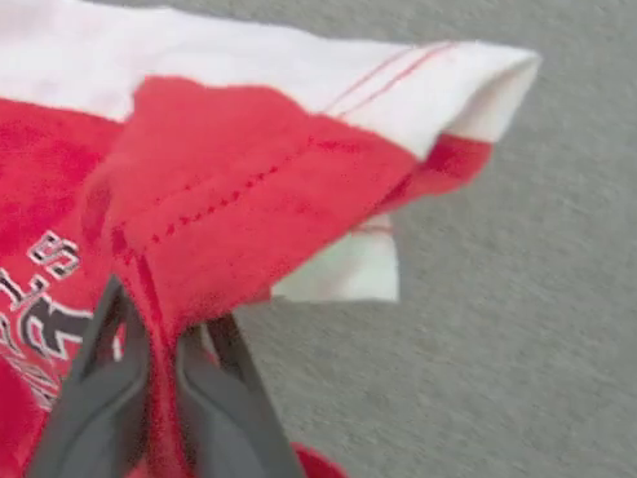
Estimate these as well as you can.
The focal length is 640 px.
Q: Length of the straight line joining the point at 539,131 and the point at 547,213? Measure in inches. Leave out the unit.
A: 1.2
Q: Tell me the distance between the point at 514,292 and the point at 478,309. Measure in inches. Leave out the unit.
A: 0.5
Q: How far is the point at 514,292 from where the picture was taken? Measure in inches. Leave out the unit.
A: 8.9
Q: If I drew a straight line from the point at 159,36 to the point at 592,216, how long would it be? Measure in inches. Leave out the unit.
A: 6.3
